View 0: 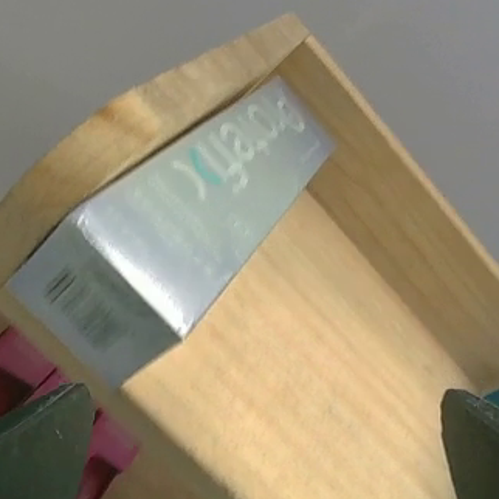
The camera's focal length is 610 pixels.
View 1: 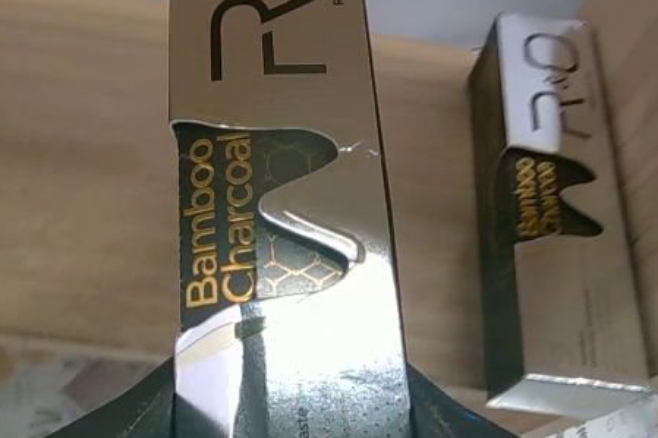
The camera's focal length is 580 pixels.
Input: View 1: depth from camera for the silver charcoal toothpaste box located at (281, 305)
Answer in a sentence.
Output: The range from the camera to the silver charcoal toothpaste box located at (281, 305) is 11.7cm.
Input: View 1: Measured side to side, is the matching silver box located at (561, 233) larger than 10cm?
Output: no
